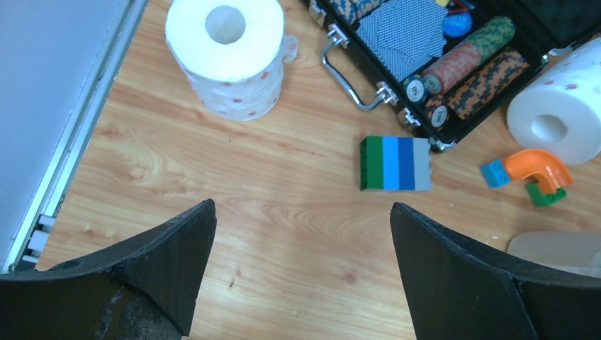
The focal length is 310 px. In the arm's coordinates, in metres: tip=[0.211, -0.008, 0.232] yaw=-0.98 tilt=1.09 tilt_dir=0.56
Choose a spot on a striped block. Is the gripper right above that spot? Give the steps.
Striped block: at (395, 156)
Where the gripper would land: (288, 224)
Gap right in the image ≈ 0.123 m
Gap up in the image ≈ 0.081 m
Image right, in the arm's axes = (cos(yaw), sin(yaw)) = (cos(-0.98), sin(-0.98)) = (0.557, -0.830)
Image up, in the arm's axes = (-sin(yaw), cos(yaw)) = (0.830, 0.557)
Move = gap right × image right + gap up × image up = 0.123 × (0.557, -0.830) + 0.081 × (0.830, 0.557) = (0.136, -0.057) m
Target = tip + move = (0.211, -0.008) + (0.136, -0.057) = (0.347, -0.065) m
Length of the move = √(0.136² + (-0.057)²) = 0.147 m
Lined up (within 0.02 m)? 0.147 ≥ 0.02, so no
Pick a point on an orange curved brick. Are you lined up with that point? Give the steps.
Orange curved brick: at (535, 163)
Where the gripper would land: (288, 224)
Gap right in the image ≈ 0.301 m
Gap up in the image ≈ 0.077 m
Image right, in the arm's axes = (cos(yaw), sin(yaw)) = (cos(-0.98), sin(-0.98)) = (0.557, -0.830)
Image up, in the arm's axes = (-sin(yaw), cos(yaw)) = (0.830, 0.557)
Move = gap right × image right + gap up × image up = 0.301 × (0.557, -0.830) + 0.077 × (0.830, 0.557) = (0.232, -0.207) m
Target = tip + move = (0.211, -0.008) + (0.232, -0.207) = (0.443, -0.215) m
Length of the move = √(0.232² + (-0.207)²) = 0.311 m
Lined up (within 0.02 m)? 0.311 ≥ 0.02, so no
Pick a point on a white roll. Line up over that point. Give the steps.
White roll: at (228, 42)
Where the gripper would land: (288, 224)
Gap right in the image ≈ -0.066 m
Gap up in the image ≈ 0.169 m
Image right, in the arm's axes = (cos(yaw), sin(yaw)) = (cos(-0.98), sin(-0.98)) = (0.557, -0.830)
Image up, in the arm's axes = (-sin(yaw), cos(yaw)) = (0.830, 0.557)
Move = gap right × image right + gap up × image up = -0.066 × (0.557, -0.830) + 0.169 × (0.830, 0.557) = (0.104, 0.149) m
Target = tip + move = (0.211, -0.008) + (0.104, 0.149) = (0.315, 0.141) m
Length of the move = √(0.104² + 0.149²) = 0.182 m
Lined up to begin with (within 0.02 m)? 0.182 ≥ 0.02, so no
